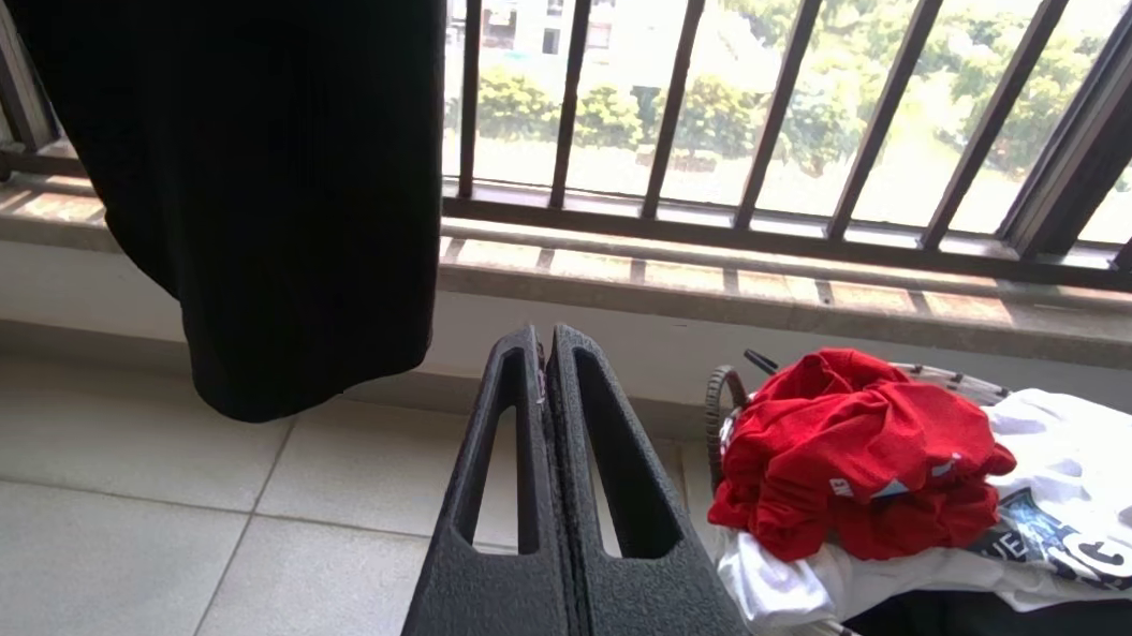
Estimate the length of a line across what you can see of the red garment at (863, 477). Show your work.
Actual size ≈ 14.5 cm
Edge pixels: (836, 538), (909, 377)
Size in the image = sqrt((909 - 836)^2 + (538 - 377)^2) = 177 px
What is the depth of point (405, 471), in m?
1.043
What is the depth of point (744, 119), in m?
0.911
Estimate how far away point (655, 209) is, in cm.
96.4
